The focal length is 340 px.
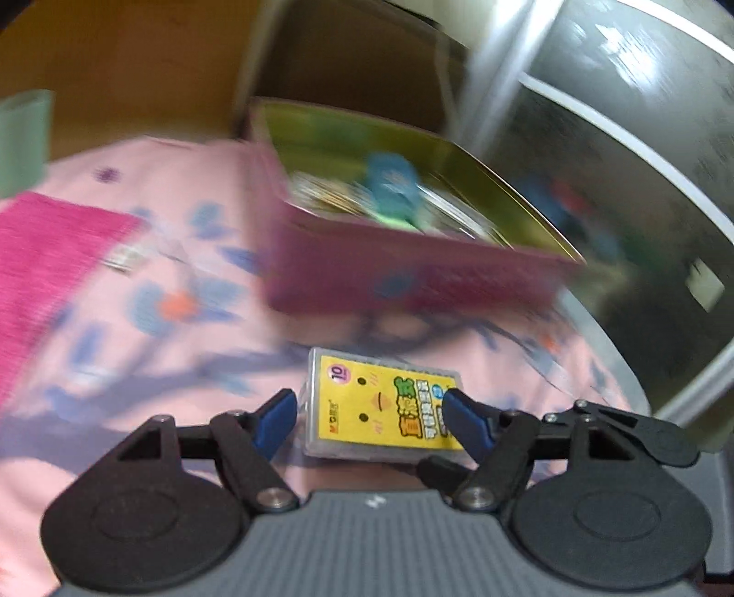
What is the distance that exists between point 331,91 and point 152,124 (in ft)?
0.845

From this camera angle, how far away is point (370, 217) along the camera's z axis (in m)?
0.291

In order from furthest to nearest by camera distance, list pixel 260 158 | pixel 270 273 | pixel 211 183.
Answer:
pixel 211 183 → pixel 260 158 → pixel 270 273

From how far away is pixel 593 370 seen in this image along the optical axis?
29.5 centimetres

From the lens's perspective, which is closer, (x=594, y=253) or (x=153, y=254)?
(x=153, y=254)

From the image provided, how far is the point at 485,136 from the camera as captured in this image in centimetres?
58.5

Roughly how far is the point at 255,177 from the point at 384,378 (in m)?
0.203

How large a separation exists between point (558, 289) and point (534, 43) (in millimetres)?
509

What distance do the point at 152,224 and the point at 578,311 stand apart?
1.522ft

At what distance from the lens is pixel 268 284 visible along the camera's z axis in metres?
0.201

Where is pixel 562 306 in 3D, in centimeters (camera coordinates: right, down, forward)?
(22.2, -1.0, 36.4)

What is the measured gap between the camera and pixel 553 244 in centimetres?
34.1

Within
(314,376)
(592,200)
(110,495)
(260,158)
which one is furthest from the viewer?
(592,200)

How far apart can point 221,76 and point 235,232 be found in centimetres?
26.9

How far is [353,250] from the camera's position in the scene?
187mm

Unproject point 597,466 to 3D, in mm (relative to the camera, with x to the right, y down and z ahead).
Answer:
(51, 35, 61)

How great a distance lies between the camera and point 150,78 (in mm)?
269

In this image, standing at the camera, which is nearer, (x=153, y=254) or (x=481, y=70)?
(x=153, y=254)

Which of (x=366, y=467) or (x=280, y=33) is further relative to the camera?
(x=280, y=33)

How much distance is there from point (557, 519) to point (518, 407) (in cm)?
19.0

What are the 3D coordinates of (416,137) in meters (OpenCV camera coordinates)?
(0.061, -0.263, 0.458)

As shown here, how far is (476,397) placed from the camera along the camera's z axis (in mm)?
209

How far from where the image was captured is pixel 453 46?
44.7 centimetres
